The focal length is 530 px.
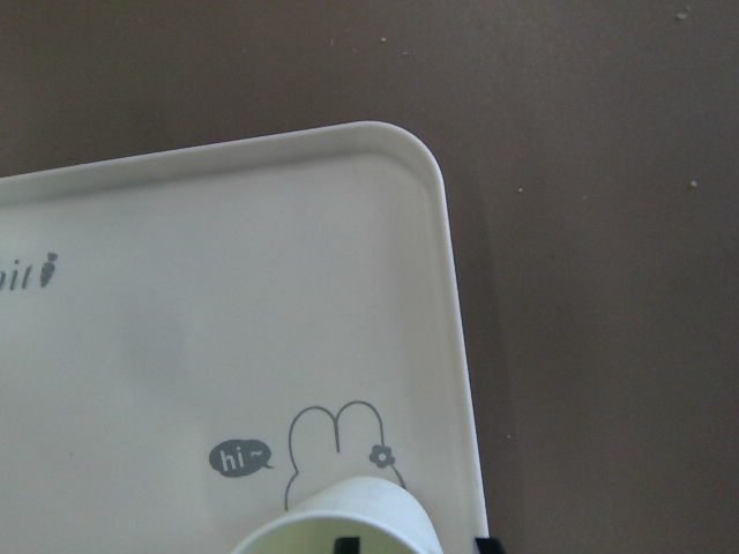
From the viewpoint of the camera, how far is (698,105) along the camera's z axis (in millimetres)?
233

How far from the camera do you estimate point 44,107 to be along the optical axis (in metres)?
0.277

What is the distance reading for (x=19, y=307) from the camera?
0.859ft

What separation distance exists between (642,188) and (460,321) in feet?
0.322

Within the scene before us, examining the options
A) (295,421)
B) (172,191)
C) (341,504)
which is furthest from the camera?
(172,191)

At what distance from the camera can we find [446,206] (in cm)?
23.6

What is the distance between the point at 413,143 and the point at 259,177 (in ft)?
0.246

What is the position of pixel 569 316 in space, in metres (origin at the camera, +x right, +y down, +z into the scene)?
(0.085, 0.018, 0.229)

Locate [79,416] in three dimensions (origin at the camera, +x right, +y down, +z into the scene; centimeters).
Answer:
(-13.7, 6.6, 25.1)

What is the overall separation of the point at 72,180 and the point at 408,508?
0.221 meters

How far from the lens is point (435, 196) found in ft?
0.781

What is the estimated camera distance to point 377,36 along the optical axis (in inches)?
10.13

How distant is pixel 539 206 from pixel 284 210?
11.6cm

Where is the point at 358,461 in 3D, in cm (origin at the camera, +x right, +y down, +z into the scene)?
(-0.5, 8.1, 23.2)

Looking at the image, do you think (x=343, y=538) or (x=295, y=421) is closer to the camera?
(x=343, y=538)

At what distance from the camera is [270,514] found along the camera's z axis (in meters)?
0.234

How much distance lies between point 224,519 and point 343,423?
2.69 inches

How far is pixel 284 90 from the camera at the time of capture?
0.260m

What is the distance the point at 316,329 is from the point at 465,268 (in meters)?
0.072

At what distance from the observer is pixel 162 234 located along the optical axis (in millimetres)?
257

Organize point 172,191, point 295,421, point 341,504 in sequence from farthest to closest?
point 172,191 > point 295,421 > point 341,504

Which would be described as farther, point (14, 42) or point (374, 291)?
point (14, 42)
